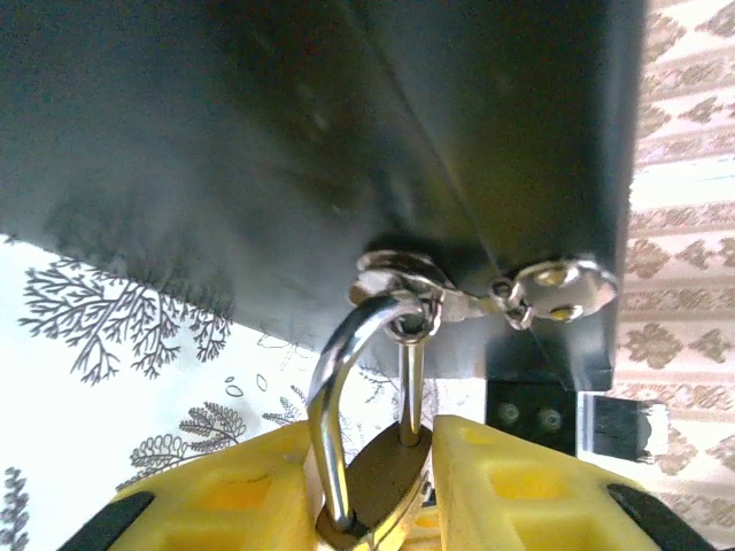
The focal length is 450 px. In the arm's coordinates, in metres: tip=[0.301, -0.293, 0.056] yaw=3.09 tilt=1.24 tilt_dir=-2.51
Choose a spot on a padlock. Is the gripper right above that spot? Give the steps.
Padlock: pixel (379, 502)
Spot straight below the gripper: (380, 439)
Gap right in the picture ≈ -0.011 m
Gap up in the picture ≈ -0.009 m
Picture right, in the arm's axes = (cos(yaw), sin(yaw)) = (cos(3.09), sin(3.09)) = (-0.999, 0.052)
Picture up, in the arm's axes = (-sin(yaw), cos(yaw)) = (-0.052, -0.999)
Move = gap right * picture right + gap up * picture up = -0.011 * (-0.999, 0.052) + (-0.009) * (-0.052, -0.999) = (0.011, 0.008) m
New position = tip + move = (0.301, -0.293) + (0.011, 0.008) = (0.312, -0.285) m
Distance to move = sqrt(0.011^2 + 0.008^2) = 0.014 m
Lined up (within 0.02 m)? 0.014 < 0.02, so yes
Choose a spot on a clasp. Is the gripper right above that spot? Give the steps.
Clasp: pixel (459, 293)
Spot straight below the gripper: (380, 439)
Gap right in the picture ≈ -0.012 m, after correcting for the viewing angle (in raw pixels, the point is right of the landing spot)
Gap up in the picture ≈ 0.028 m
Picture right, in the arm's axes = (cos(yaw), sin(yaw)) = (cos(3.09), sin(3.09)) = (-0.999, 0.052)
Picture up, in the arm's axes = (-sin(yaw), cos(yaw)) = (-0.052, -0.999)
Move = gap right * picture right + gap up * picture up = -0.012 * (-0.999, 0.052) + 0.028 * (-0.052, -0.999) = (0.011, -0.029) m
New position = tip + move = (0.301, -0.293) + (0.011, -0.029) = (0.312, -0.322) m
Distance to move = sqrt(0.011^2 + (-0.029)^2) = 0.031 m
Lined up (within 0.02 m)? 0.031 >= 0.02, so no
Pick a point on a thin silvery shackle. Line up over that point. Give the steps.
Thin silvery shackle: pixel (337, 379)
Spot straight below the gripper: (380, 439)
Gap right in the picture ≈ -0.034 m
Gap up in the picture ≈ 0.014 m
Picture right, in the arm's axes = (cos(yaw), sin(yaw)) = (cos(3.09), sin(3.09)) = (-0.999, 0.052)
Picture up, in the arm's axes = (-sin(yaw), cos(yaw)) = (-0.052, -0.999)
Move = gap right * picture right + gap up * picture up = -0.034 * (-0.999, 0.052) + 0.014 * (-0.052, -0.999) = (0.033, -0.016) m
New position = tip + move = (0.301, -0.293) + (0.033, -0.016) = (0.334, -0.309) m
Distance to move = sqrt(0.033^2 + (-0.016)^2) = 0.037 m
Lined up already (within 0.02 m)? 0.037 >= 0.02, so no
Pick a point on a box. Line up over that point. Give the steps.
Box: pixel (286, 139)
Spot straight below the gripper: (380, 439)
Gap right in the picture ≈ -0.053 m
Gap up in the picture ≈ 0.040 m
Picture right, in the arm's axes = (cos(yaw), sin(yaw)) = (cos(3.09), sin(3.09)) = (-0.999, 0.052)
Picture up, in the arm's axes = (-sin(yaw), cos(yaw)) = (-0.052, -0.999)
Move = gap right * picture right + gap up * picture up = -0.053 * (-0.999, 0.052) + 0.040 * (-0.052, -0.999) = (0.051, -0.043) m
New position = tip + move = (0.301, -0.293) + (0.051, -0.043) = (0.352, -0.336) m
Distance to move = sqrt(0.051^2 + (-0.043)^2) = 0.067 m
Lined up already (within 0.02 m)? 0.067 >= 0.02, so no
